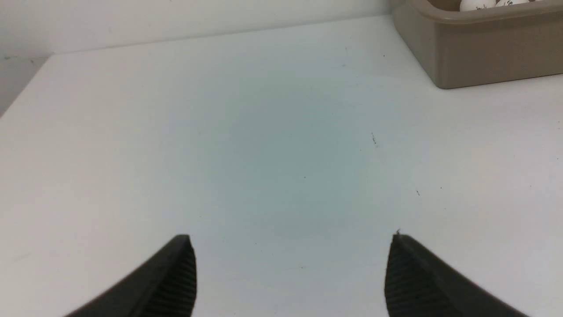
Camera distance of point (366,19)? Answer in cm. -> 55.3 cm.
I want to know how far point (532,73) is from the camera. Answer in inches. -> 15.5 in.
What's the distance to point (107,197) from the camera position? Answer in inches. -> 13.6 in.
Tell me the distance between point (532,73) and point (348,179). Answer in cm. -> 22.5 cm.
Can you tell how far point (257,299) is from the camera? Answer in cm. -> 26.1 cm.
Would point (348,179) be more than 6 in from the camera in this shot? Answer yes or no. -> Yes.
